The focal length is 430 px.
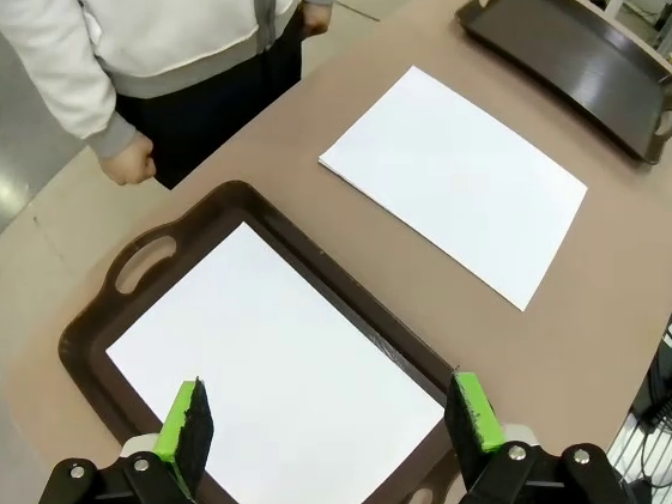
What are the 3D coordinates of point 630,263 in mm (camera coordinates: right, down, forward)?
(390, 15, 480)

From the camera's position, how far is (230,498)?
37.0 centimetres

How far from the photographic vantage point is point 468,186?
506 millimetres

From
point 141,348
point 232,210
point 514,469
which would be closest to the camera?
point 514,469

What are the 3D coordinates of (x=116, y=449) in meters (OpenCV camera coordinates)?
(-0.229, 0.210, 0.382)

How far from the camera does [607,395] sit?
42.0cm

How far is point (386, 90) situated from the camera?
1.813 feet

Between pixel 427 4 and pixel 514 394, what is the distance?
603mm

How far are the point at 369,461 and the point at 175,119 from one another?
1.710 ft

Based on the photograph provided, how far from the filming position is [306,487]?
1.240 ft

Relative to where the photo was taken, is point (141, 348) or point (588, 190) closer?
point (141, 348)

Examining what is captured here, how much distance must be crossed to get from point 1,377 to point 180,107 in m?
1.36

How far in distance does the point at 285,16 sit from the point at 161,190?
3.564ft

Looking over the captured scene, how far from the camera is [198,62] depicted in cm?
51.1

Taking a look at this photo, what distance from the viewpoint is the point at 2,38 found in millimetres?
1839

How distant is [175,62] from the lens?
48.6 cm

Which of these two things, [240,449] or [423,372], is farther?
[423,372]

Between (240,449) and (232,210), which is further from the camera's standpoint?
(232,210)

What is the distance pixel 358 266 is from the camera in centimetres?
46.5

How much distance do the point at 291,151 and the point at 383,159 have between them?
11.2cm

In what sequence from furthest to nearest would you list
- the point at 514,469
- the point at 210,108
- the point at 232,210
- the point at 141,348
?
the point at 210,108
the point at 232,210
the point at 141,348
the point at 514,469

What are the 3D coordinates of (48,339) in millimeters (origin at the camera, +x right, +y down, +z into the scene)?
(-334, 103, 420)

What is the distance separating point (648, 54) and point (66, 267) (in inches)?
70.80
